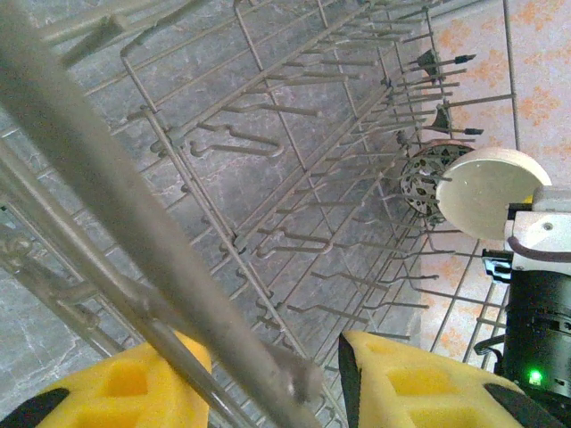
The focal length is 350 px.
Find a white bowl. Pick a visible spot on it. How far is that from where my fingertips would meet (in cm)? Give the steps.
Where the fingertips would meet: at (285, 344), depth ≈ 9.4 cm
White bowl: at (492, 177), depth ≈ 38.3 cm
Forward = object depth − fingertip depth = 38.3 − 9.4 = 28.9 cm
Right of the fingertips ≈ 23.2 cm
Down from the fingertips ≈ -7.5 cm
Straight-line distance = √(forward² + right² + down²) = √(28.9² + 23.2² + (-7.5)²) = 37.8 cm
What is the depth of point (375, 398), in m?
0.065
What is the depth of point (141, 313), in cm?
6.8
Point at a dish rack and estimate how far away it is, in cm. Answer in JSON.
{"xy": [270, 122], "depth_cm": 36.4}
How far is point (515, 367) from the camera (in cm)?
28.0
